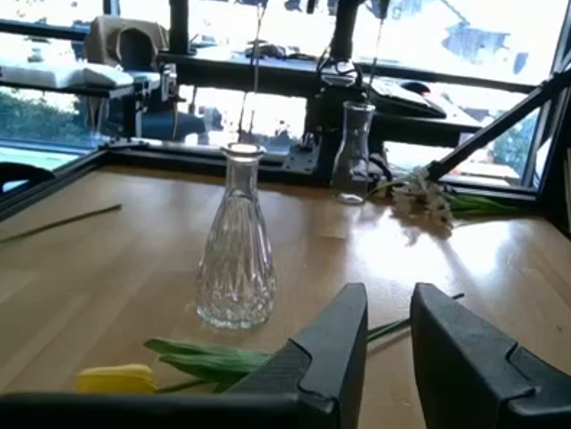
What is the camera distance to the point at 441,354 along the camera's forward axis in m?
0.080

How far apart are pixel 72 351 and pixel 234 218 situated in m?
0.148

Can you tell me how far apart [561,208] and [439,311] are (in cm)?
73.4

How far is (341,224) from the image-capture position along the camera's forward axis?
62.3cm

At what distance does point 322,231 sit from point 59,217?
1.003 feet

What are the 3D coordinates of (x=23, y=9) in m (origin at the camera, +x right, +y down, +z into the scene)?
(-1.800, -1.425, 3.504)

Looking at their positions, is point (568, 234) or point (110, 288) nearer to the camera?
point (110, 288)

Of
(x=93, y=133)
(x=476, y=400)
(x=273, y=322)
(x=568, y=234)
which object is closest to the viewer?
(x=476, y=400)

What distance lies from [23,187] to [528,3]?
12.016 ft

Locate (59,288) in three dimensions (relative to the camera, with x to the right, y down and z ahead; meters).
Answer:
(-0.193, 0.064, 0.430)

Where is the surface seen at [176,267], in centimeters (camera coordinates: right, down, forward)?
(-10.6, 5.3, 48.1)

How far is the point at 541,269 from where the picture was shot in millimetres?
536

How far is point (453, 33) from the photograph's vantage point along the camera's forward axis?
3.363m

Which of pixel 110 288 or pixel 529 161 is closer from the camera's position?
pixel 110 288

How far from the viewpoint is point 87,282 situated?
444 millimetres

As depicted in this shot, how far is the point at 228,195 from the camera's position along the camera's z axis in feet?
1.201

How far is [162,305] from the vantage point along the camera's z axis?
0.416m

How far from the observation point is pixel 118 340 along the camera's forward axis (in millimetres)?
368

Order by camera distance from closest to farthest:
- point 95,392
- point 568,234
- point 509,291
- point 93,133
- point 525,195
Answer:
1. point 95,392
2. point 509,291
3. point 568,234
4. point 525,195
5. point 93,133

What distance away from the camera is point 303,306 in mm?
429

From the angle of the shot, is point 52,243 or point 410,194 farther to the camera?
point 410,194

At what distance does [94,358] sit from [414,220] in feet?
1.488

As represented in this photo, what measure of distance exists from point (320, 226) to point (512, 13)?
11.295ft
